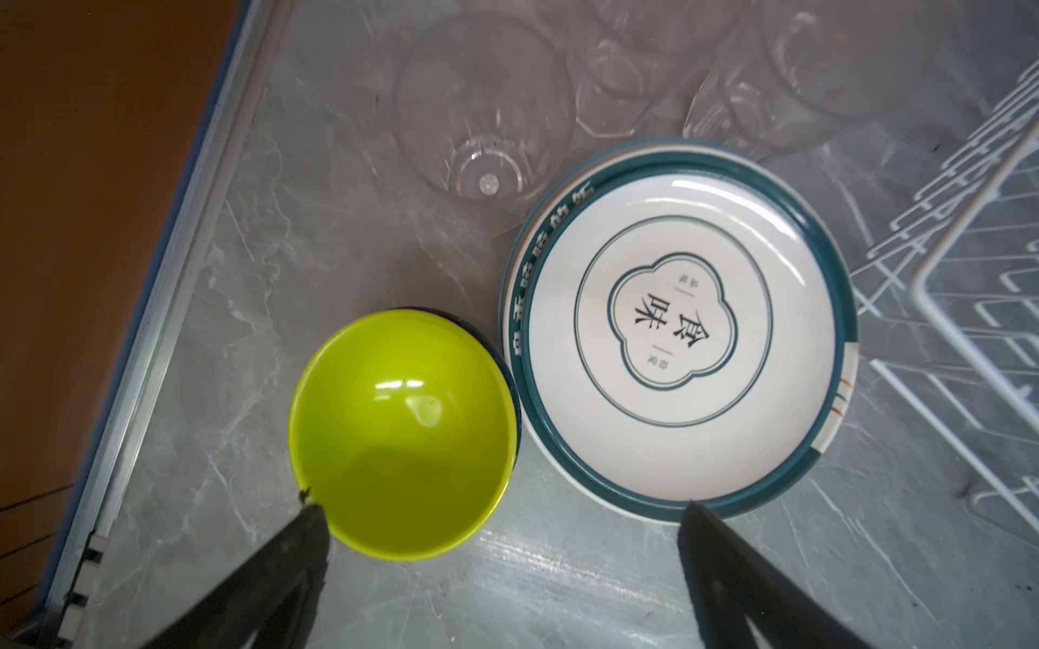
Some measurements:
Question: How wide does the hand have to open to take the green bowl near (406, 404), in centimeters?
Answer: 11

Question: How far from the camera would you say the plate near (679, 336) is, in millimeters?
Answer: 218

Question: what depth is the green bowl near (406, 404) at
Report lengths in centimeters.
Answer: 21

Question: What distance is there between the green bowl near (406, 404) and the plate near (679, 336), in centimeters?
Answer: 17

